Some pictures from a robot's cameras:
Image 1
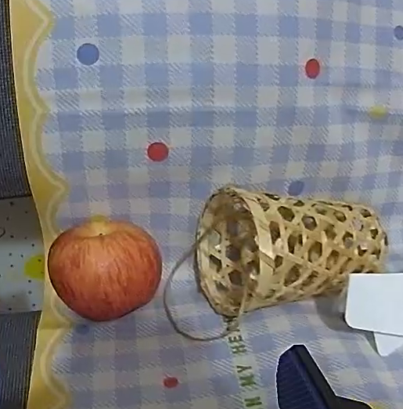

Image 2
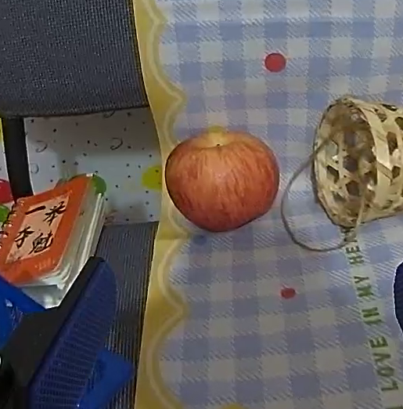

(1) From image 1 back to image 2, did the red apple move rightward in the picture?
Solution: yes
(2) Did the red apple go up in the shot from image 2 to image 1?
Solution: no
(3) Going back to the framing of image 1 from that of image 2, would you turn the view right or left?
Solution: right
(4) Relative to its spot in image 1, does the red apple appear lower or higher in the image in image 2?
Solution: higher
